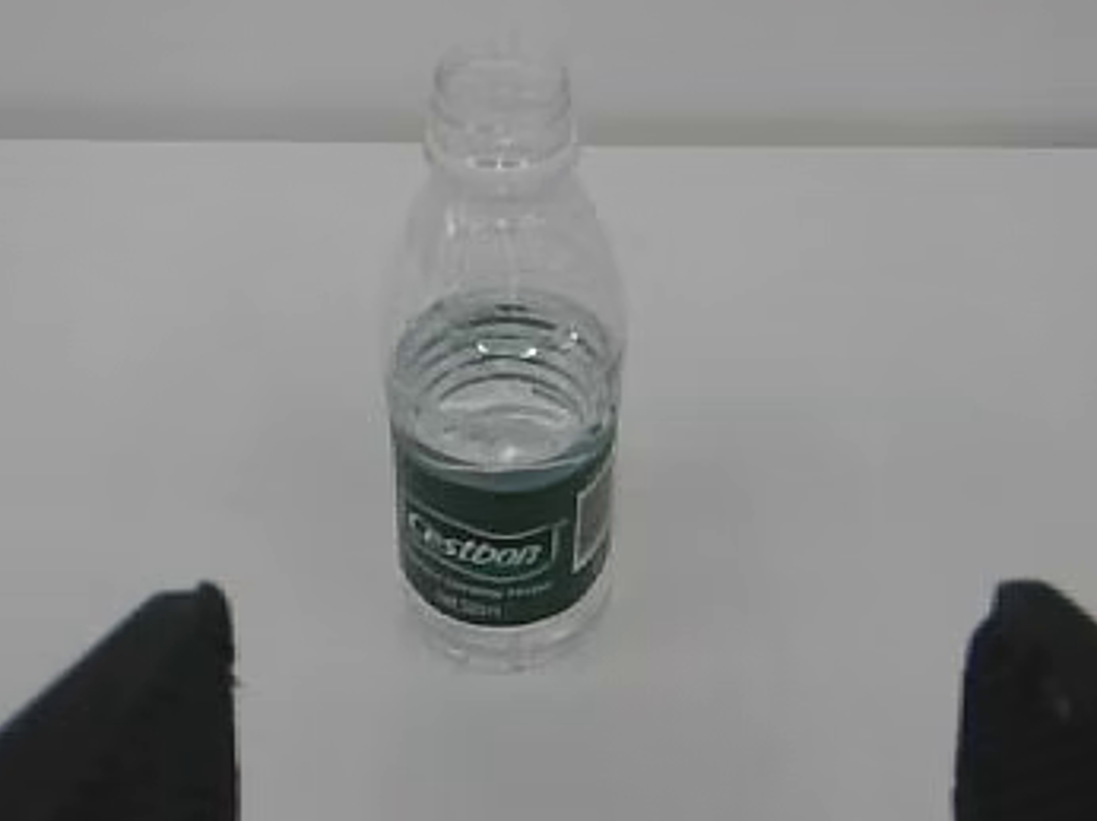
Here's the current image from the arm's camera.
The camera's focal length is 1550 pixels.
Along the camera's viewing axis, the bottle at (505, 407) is 37 centimetres out.
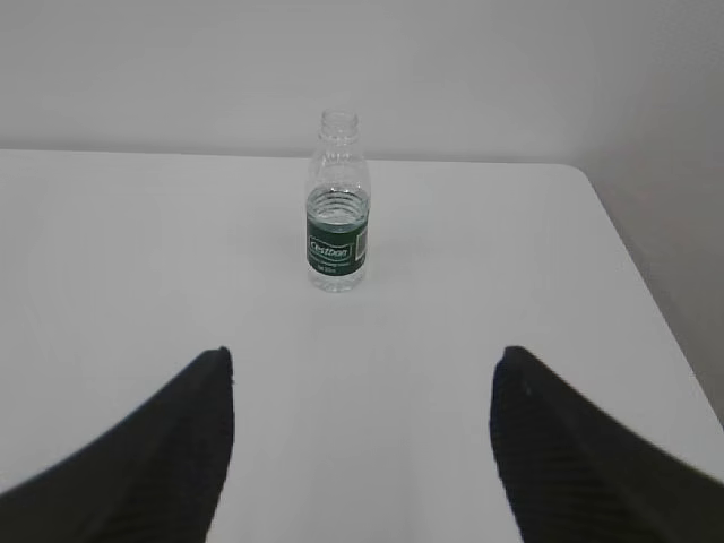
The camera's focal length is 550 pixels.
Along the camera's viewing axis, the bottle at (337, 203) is 48 centimetres out.
